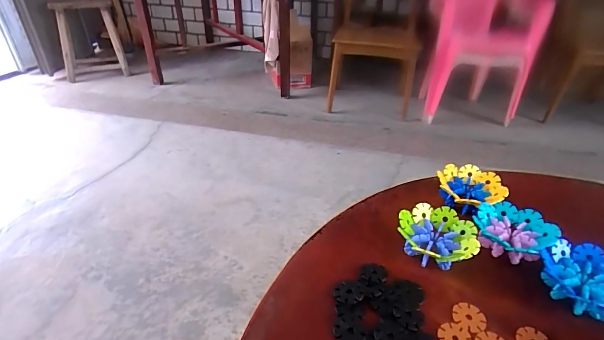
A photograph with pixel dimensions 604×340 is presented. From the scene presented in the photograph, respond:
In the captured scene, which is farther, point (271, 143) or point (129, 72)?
point (129, 72)

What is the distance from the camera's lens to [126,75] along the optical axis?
223.9cm

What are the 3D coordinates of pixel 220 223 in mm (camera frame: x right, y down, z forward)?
(-293, 193, 1219)

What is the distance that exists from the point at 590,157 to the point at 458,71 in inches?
27.64

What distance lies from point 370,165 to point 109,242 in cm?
103.2

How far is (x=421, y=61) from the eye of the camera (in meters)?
1.826

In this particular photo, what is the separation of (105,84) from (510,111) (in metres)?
2.338

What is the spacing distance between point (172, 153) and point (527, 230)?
1444 mm

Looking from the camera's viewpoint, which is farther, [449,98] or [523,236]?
[449,98]

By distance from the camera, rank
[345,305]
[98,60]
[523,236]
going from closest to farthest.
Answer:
[345,305], [523,236], [98,60]

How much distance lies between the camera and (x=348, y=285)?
375 millimetres

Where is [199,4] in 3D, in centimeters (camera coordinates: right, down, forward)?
(-73.7, -119.6, 245.3)

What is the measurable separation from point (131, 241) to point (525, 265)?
1104 mm

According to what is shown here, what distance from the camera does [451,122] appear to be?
1686mm

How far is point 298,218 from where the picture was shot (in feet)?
4.027

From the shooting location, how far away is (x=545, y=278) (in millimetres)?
383

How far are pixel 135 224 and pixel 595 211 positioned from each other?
4.030 ft

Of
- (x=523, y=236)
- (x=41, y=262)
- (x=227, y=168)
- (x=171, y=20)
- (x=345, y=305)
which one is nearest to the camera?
(x=345, y=305)

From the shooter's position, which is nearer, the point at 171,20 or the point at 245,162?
the point at 245,162

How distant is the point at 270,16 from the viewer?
1778 mm

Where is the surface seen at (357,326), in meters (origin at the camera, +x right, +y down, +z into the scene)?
(0.055, 0.155, 0.337)

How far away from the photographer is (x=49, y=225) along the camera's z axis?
3.807 ft

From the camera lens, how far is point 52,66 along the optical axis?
6.678 feet
